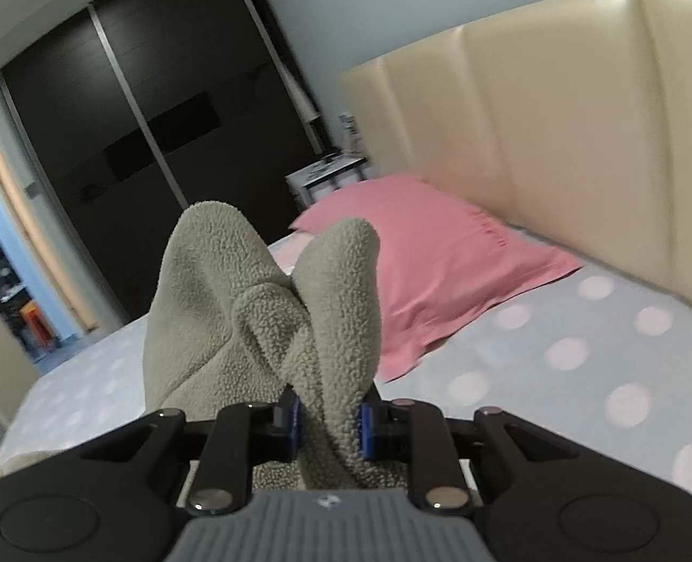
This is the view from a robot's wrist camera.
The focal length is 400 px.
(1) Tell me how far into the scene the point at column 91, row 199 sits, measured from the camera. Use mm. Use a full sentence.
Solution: The point at column 91, row 199 has a depth from the camera of 2061 millimeters.
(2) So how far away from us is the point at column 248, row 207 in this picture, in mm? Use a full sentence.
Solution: From the lens, the point at column 248, row 207 is about 2377 millimeters away.
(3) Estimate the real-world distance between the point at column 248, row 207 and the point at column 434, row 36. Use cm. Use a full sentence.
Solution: The segment joining the point at column 248, row 207 and the point at column 434, row 36 has a length of 174.6 centimeters.
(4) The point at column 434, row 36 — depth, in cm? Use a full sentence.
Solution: The z-distance from the camera to the point at column 434, row 36 is 83.9 centimeters.
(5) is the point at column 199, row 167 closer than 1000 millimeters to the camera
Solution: Nope
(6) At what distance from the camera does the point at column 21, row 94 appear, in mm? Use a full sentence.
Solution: The camera sees the point at column 21, row 94 at a depth of 1661 millimeters.
